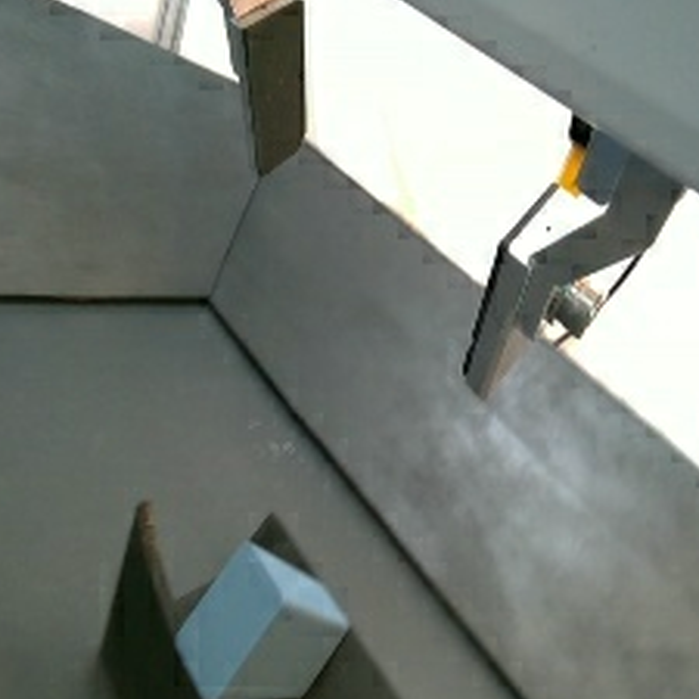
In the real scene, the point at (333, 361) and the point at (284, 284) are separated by 0.097 metres, point to point.
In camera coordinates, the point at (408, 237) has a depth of 0.534 metres.
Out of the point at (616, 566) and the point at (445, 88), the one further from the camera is the point at (445, 88).
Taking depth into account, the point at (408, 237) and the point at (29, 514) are 0.395 metres apart.
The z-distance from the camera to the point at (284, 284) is 0.526 metres.
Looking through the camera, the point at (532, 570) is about 0.375 metres away.
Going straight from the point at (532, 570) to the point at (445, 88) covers 0.462 metres.
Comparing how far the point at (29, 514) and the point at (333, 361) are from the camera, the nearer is the point at (29, 514).
